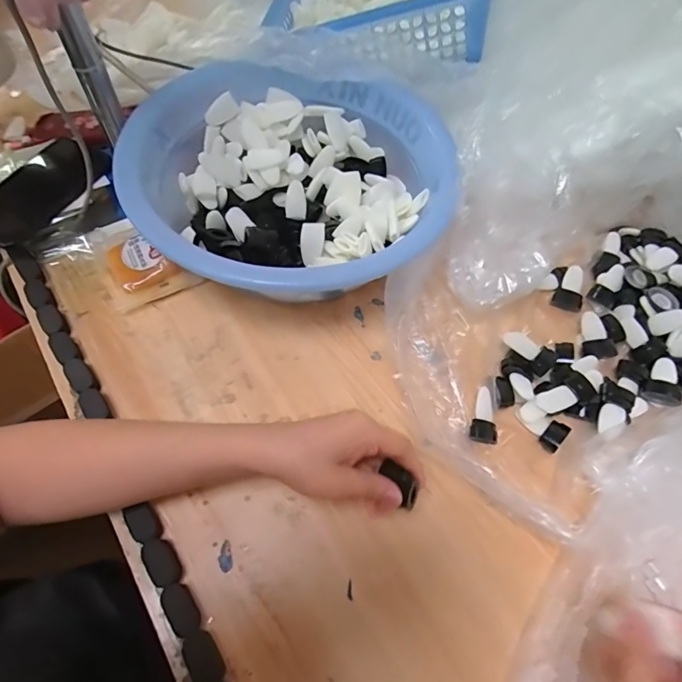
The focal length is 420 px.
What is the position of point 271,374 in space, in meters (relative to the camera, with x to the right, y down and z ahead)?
(-0.071, 0.034, 0.433)

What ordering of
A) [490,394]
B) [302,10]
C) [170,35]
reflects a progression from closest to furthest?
[490,394]
[302,10]
[170,35]

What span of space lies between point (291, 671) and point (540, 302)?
437mm

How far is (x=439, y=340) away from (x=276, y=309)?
7.08 inches

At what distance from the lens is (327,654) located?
12.68 inches

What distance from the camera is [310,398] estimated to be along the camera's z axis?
0.42 metres

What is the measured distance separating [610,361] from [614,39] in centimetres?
38.2

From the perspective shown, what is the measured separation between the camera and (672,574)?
34.9cm

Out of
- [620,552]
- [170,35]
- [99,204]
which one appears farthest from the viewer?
[170,35]

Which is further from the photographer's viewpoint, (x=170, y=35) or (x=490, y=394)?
(x=170, y=35)

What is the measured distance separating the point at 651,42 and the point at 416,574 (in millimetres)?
654

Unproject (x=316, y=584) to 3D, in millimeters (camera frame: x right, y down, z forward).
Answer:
(-20, 198, 343)

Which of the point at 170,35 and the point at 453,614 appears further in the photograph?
the point at 170,35

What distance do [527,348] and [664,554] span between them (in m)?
0.21

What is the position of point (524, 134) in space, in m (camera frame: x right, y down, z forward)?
(0.215, -0.241, 0.494)

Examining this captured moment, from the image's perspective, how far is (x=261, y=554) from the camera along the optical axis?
0.35 m

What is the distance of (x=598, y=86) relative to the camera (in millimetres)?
515

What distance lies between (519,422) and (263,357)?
0.27 metres

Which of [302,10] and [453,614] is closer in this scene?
[453,614]

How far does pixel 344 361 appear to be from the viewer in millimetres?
447

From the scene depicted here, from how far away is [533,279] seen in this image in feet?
1.43

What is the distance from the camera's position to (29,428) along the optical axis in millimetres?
314

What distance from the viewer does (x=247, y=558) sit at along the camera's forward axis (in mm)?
349
